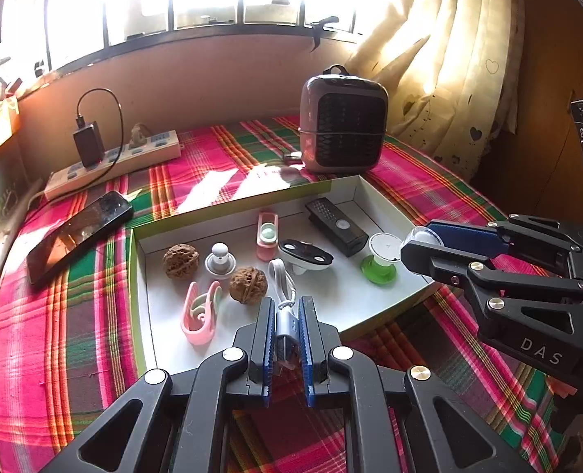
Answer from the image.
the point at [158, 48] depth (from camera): 13in
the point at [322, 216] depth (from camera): 9in
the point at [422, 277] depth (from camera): 8in
